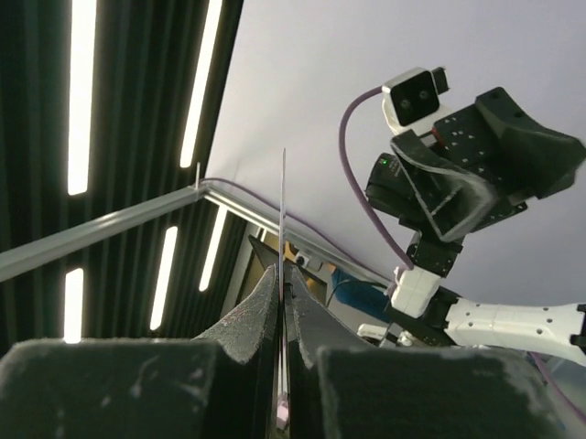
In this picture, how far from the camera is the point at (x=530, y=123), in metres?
Approximately 0.26 m.
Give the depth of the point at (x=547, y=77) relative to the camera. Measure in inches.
The point at (x=547, y=77) sits about 24 in away.
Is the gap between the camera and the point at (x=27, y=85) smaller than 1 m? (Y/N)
N
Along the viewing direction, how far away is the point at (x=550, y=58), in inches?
The depth is 24 in.
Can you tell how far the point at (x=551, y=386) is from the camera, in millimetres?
The camera is 707 mm from the point at (x=551, y=386).
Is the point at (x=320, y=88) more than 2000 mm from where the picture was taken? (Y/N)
N
